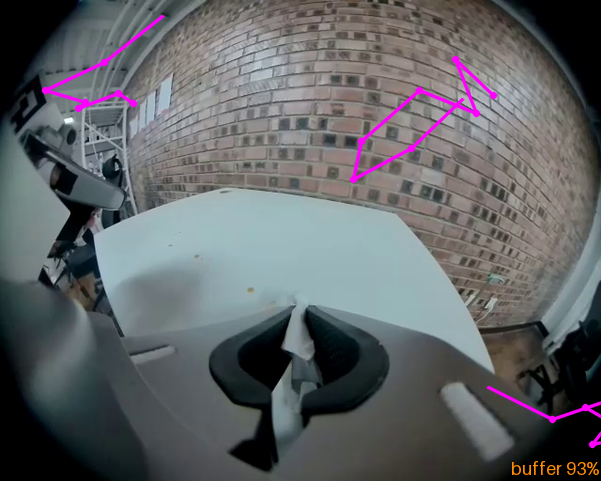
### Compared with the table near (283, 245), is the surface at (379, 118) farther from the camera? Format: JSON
{"answer": true}

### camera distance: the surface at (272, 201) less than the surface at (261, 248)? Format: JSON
{"answer": false}

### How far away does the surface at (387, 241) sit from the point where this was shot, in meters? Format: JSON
{"answer_m": 0.269}

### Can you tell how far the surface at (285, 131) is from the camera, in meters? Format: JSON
{"answer_m": 0.490}

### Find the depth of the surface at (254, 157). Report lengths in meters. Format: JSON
{"answer_m": 0.573}

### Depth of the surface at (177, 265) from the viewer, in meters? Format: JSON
{"answer_m": 0.157}

